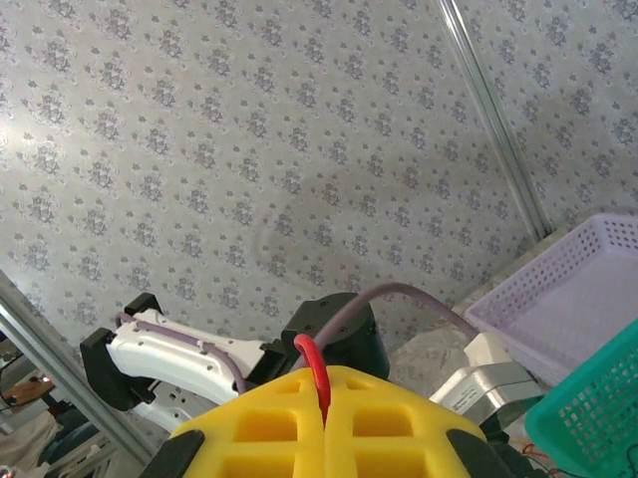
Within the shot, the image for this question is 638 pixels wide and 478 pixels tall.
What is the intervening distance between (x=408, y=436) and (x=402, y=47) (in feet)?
2.86

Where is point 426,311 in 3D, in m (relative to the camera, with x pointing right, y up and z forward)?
(0.250, -0.170, 0.919)

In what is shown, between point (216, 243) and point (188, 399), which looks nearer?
point (188, 399)

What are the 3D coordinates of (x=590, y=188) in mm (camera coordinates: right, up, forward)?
(543, 102, 774)

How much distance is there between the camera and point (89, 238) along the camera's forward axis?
705mm

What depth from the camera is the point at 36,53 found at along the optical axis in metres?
0.64

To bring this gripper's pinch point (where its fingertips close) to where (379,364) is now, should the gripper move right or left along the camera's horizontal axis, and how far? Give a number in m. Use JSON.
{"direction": "right", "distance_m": 0.041}

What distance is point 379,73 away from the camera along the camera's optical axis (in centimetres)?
79.9

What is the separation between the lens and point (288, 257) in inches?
31.88

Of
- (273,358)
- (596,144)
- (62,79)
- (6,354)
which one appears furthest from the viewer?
(6,354)

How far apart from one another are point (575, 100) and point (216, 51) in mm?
656

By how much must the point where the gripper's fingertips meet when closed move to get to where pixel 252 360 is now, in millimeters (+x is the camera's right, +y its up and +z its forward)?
(-64, -79, 271)

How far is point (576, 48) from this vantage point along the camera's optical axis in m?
0.64

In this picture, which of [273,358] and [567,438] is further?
[567,438]

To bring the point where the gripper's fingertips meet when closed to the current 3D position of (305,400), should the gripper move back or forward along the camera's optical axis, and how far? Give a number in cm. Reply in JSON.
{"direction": "back", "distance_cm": 1.9}

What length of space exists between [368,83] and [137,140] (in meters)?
0.46

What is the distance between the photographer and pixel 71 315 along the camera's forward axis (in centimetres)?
71.7

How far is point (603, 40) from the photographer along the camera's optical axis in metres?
0.60

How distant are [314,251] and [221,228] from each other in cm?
19.6

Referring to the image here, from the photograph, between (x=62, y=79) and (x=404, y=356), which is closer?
(x=62, y=79)

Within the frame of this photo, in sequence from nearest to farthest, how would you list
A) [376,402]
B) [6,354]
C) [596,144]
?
[376,402], [596,144], [6,354]

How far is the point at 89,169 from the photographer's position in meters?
0.69

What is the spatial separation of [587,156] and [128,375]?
0.85m

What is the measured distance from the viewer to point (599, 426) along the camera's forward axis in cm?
45.3

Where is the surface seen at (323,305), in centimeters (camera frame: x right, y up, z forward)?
(0.2, -5.1, 30.4)

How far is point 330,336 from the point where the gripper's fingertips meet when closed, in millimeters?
174

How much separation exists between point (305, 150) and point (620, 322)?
2.018 ft
